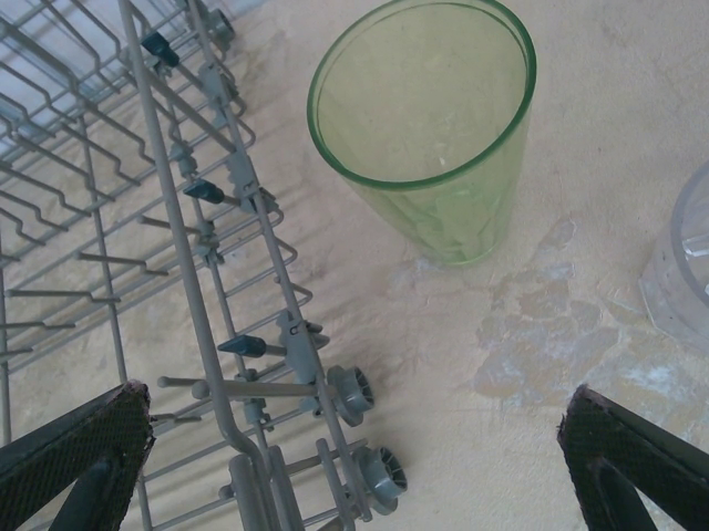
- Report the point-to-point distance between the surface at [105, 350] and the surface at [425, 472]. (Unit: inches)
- approx. 10.5in
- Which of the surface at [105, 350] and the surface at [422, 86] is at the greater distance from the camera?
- the surface at [105, 350]
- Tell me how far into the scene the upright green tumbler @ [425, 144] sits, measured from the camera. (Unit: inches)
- approx. 9.5in
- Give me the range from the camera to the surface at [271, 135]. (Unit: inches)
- approx. 14.0in
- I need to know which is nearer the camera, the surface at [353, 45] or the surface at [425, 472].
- the surface at [353, 45]
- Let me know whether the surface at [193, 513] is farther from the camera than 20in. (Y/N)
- N
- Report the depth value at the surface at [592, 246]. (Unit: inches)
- approx. 9.9in
